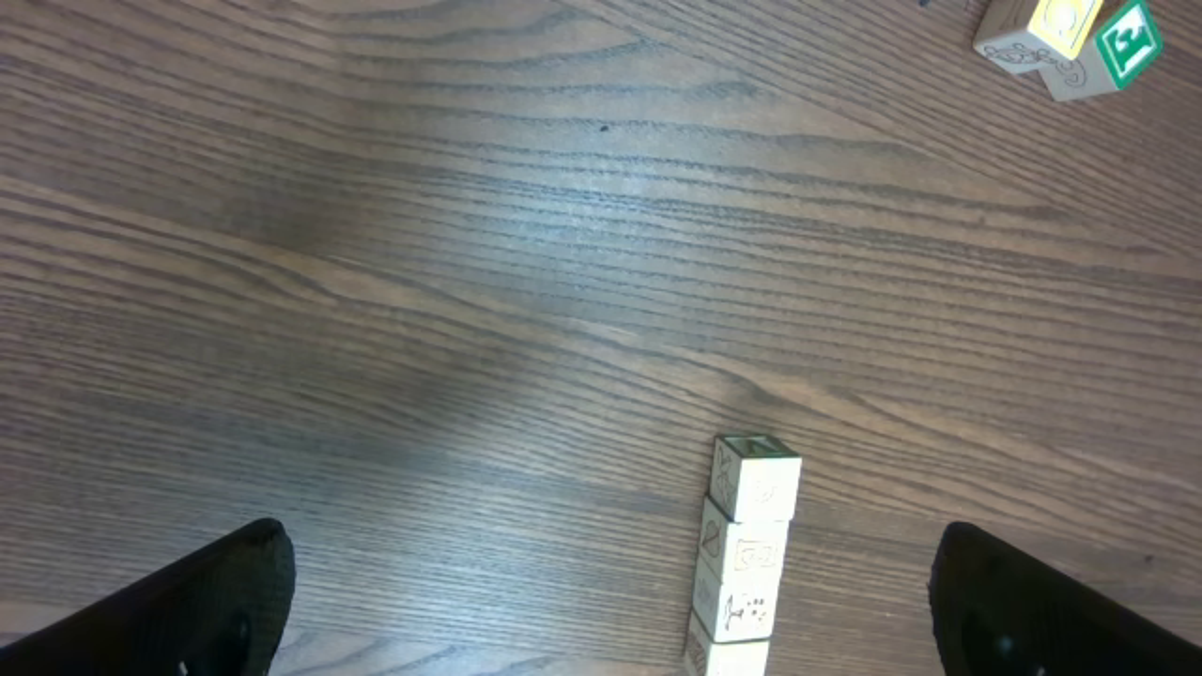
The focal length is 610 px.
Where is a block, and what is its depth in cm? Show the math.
Location: (757, 466)
Endpoints: (712, 478), (799, 478)
Apparent size = 799 − 712 = 87 px
Physical size ≈ 3.9 cm
Depth = focal length × physical size ÷ apparent size = 610 × 3.9 ÷ 87 = 27.3 cm
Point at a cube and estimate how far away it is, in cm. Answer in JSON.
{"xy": [1124, 46], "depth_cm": 26.7}
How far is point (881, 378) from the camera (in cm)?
30.9
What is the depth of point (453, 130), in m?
0.240
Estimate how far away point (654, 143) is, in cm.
25.9
